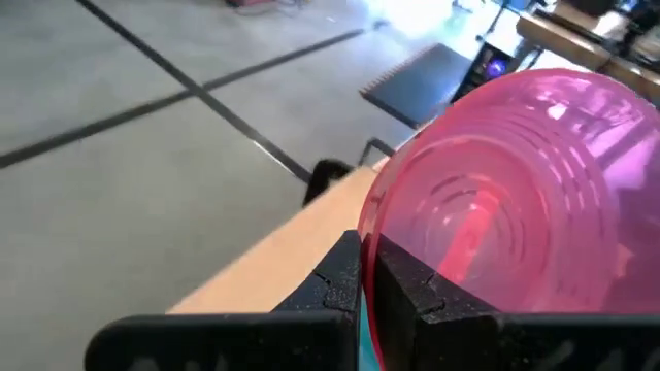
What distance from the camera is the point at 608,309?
132 millimetres

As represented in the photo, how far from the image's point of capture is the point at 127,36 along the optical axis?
81.51 inches

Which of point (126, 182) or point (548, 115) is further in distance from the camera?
point (126, 182)

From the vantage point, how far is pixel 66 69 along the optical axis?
5.705 feet

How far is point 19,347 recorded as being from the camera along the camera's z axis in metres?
0.916

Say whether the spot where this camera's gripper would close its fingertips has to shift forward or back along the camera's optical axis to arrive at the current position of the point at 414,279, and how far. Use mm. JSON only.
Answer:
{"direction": "back", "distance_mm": 38}

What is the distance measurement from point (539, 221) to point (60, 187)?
5.278ft

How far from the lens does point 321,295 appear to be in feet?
0.212

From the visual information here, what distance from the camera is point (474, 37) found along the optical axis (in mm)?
3352

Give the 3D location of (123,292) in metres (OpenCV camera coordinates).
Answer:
(-0.680, 0.334, 1.072)

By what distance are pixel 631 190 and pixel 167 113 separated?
1865 millimetres

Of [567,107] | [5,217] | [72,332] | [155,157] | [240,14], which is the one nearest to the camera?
[567,107]

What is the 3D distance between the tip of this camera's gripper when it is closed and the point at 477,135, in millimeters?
63

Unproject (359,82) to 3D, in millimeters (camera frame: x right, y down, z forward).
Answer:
(183, -736, 2310)

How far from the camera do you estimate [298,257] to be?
0.241 m

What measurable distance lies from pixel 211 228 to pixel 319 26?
2163mm

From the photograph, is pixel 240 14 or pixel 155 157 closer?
pixel 155 157

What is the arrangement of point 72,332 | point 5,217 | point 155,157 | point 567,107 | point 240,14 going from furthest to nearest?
1. point 240,14
2. point 155,157
3. point 5,217
4. point 72,332
5. point 567,107

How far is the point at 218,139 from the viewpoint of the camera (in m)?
1.640

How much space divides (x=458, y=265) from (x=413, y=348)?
0.082 m

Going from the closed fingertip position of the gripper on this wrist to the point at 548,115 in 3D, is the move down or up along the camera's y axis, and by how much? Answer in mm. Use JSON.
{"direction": "up", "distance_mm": 47}

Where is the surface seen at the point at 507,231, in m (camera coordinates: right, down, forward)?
(0.073, 0.018, 0.139)

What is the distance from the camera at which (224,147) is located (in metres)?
1.611

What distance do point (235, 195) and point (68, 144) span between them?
749mm

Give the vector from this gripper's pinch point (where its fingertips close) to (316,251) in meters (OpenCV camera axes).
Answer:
(-0.023, 0.027, 0.138)

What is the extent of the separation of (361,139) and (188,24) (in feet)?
5.053

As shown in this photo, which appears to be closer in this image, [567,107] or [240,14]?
[567,107]
